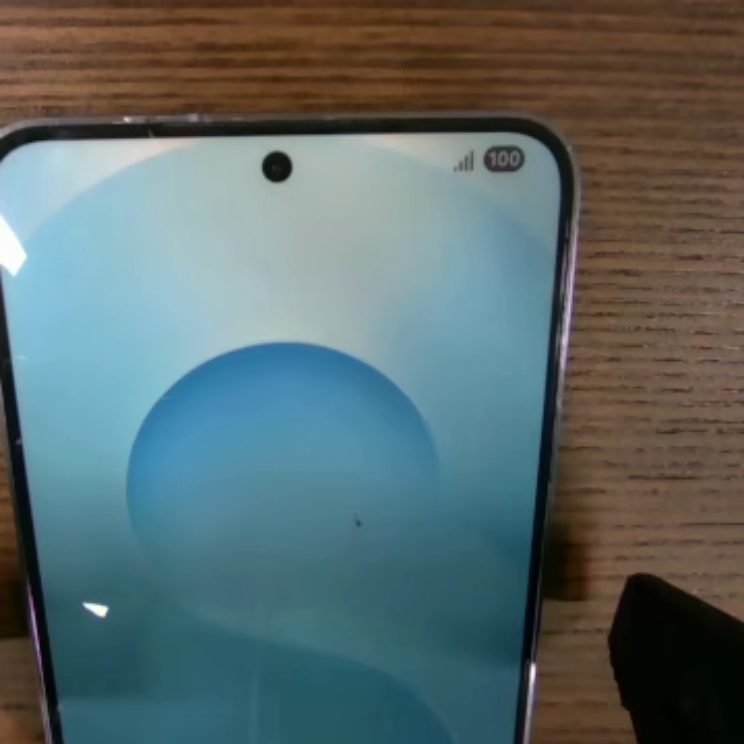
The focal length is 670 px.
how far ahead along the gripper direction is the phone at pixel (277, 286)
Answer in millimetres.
6 mm
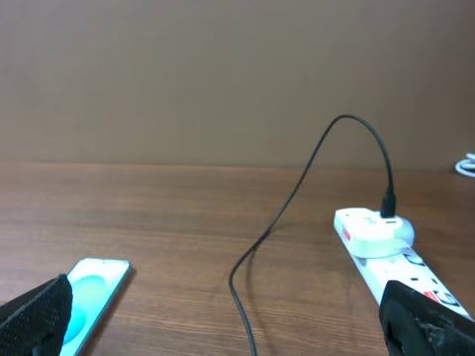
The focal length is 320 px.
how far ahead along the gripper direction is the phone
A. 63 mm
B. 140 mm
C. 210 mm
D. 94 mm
C. 210 mm
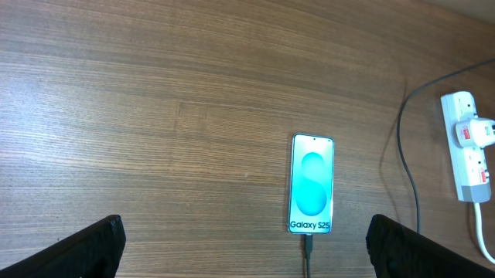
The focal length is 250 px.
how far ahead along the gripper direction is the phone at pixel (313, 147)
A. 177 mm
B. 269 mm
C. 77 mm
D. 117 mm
B. 269 mm
